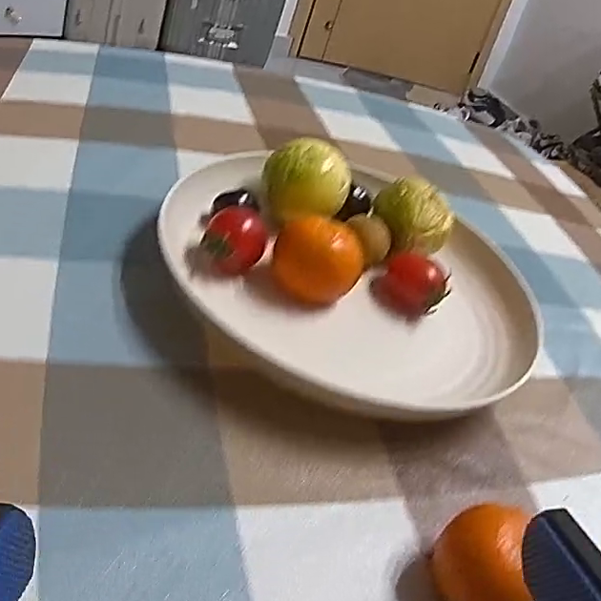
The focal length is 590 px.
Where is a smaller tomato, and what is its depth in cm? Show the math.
Position in the image: (237, 234)
Endpoints: (220, 211), (251, 267)
Size in pixels = sqrt((251 - 220)**2 + (267 - 211)**2) = 64 px
Real size ~ 2.9 cm
Depth = focal length * real size / size in pixels = 590 * 2.9 / 64 = 26.7 cm
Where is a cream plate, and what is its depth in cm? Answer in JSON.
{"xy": [353, 355], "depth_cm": 25.7}
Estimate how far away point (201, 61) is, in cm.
50.9
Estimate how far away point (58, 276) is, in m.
0.246
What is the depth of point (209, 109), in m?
0.423
